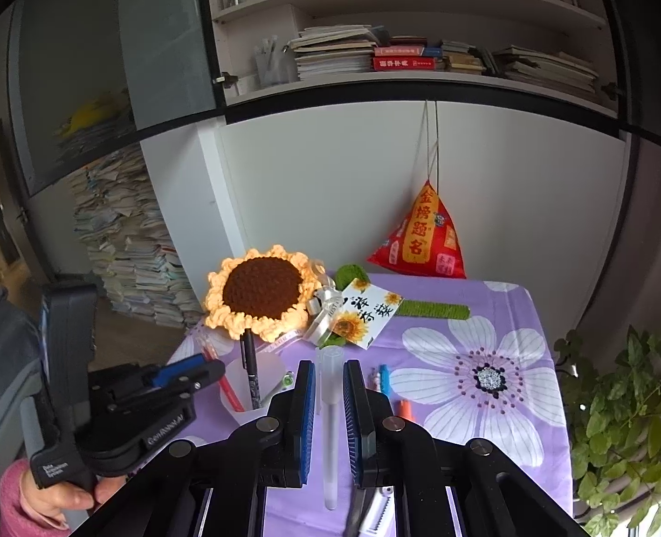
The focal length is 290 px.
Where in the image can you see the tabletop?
(497, 437)

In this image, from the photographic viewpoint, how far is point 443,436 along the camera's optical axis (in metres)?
0.264

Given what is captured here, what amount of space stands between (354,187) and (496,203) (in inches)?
13.41

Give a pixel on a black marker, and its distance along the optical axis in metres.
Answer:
[250, 372], 0.268 metres

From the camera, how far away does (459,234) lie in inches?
25.75

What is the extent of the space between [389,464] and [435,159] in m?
0.629

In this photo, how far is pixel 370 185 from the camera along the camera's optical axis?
2.136 feet

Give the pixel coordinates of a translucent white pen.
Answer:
(329, 419)

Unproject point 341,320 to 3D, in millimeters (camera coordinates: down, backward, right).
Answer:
(74, -405, 16)

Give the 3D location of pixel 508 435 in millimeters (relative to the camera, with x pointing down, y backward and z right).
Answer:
(186, -243, 208)

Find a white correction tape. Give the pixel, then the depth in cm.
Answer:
(380, 517), 18.9 cm

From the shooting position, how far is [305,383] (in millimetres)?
98

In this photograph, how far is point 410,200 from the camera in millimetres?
643

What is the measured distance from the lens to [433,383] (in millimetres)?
326

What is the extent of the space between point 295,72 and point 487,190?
21.26 inches

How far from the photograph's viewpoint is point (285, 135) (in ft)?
2.060

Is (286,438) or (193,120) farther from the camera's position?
(193,120)

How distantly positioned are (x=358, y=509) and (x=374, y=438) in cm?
22.5

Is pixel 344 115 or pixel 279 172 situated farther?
pixel 279 172

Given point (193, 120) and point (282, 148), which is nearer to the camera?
point (193, 120)

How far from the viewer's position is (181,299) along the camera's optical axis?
1.108m
